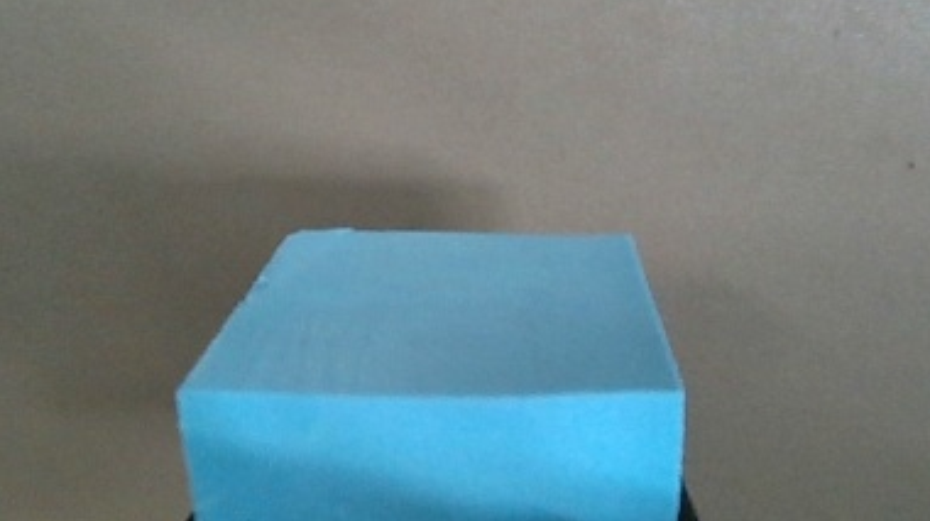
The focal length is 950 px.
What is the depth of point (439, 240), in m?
0.16
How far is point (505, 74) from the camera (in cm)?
21.1
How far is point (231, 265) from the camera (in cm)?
21.5
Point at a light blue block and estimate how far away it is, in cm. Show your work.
Position in the image: (434, 424)
Edges: (194, 495), (679, 495)
Size in pixels = 679 - 194 = 485 px
Physical size ~ 5.7 cm
Distance from the camera = focal length * physical size / size in pixels = 950 * 5.7 / 485 = 11.2 cm
